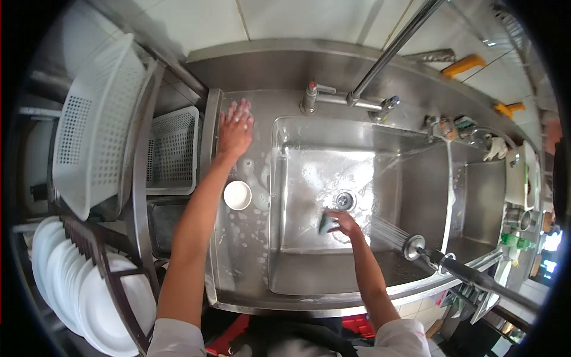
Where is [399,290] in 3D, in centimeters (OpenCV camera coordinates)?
(40.3, 38.7, 49.1)

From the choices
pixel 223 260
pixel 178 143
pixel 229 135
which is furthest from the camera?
pixel 178 143

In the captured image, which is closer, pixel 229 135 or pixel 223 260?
pixel 229 135

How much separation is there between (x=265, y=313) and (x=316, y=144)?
2.382ft

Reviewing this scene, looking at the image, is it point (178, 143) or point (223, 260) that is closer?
point (223, 260)

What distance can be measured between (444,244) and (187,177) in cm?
104.1

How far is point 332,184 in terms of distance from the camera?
0.84m

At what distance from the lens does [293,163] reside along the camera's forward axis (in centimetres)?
84.5

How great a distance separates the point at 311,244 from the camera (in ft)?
2.75

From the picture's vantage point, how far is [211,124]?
45.0 centimetres

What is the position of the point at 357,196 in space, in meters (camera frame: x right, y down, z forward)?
(0.333, 0.063, 0.847)

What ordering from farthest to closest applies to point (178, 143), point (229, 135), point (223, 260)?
1. point (178, 143)
2. point (223, 260)
3. point (229, 135)

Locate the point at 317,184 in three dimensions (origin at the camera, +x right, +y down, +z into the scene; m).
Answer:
(0.132, 0.000, 0.839)

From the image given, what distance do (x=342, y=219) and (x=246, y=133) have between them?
0.41 metres

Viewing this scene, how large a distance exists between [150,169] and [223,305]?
0.64m

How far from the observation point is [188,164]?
2.156 feet

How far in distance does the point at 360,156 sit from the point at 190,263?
83.3 centimetres

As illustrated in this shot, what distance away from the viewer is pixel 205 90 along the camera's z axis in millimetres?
445

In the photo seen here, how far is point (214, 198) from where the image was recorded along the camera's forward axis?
355 mm

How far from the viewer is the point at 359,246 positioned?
1.666ft

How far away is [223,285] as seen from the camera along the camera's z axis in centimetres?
47.9

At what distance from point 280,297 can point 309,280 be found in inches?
10.07
